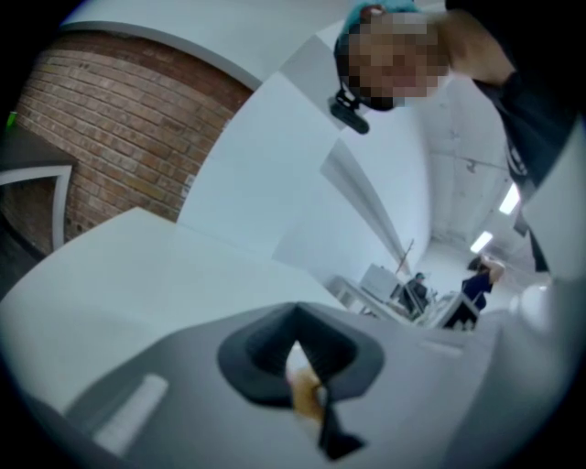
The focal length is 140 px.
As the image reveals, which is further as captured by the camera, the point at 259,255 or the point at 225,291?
the point at 259,255

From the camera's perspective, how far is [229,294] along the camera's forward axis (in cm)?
26.3

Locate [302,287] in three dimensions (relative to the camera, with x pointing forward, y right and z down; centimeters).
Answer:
(50.8, 3.3, 19.9)

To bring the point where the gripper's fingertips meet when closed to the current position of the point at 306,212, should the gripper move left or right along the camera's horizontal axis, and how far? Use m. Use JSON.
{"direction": "right", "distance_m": 0.067}

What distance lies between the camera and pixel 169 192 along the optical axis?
1.544 ft

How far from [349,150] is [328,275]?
977mm

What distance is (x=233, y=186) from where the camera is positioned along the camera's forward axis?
44.4 centimetres

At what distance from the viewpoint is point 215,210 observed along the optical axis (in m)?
0.439

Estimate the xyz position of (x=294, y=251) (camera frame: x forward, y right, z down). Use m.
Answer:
(0.897, 0.002, 0.108)

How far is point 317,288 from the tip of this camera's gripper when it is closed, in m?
0.508

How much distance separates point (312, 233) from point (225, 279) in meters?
0.690

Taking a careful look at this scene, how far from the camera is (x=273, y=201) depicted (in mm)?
535

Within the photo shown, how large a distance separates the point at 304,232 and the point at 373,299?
2.485 ft

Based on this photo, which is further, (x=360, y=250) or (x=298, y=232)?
(x=360, y=250)

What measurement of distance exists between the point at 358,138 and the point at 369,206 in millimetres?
666

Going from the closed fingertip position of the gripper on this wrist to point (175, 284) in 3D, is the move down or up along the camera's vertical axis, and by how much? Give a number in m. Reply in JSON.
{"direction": "down", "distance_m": 0.035}

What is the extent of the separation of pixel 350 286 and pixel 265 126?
1177 mm

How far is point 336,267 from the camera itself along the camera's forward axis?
1204 mm

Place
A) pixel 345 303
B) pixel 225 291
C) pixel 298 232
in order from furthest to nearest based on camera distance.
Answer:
pixel 345 303 > pixel 298 232 > pixel 225 291

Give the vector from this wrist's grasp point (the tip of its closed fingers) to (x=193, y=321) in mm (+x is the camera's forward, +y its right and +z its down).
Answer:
(49, -156, 74)

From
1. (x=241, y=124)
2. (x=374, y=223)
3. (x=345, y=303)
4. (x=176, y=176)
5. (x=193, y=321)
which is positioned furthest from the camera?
(x=345, y=303)

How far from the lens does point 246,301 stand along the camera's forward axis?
27.3 cm

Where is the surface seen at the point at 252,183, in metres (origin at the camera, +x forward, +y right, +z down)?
(0.471, -0.151, -0.185)

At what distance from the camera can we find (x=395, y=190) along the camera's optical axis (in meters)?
1.061

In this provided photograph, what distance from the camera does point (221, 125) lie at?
475 mm

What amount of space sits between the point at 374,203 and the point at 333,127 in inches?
30.82

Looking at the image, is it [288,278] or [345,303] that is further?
[345,303]
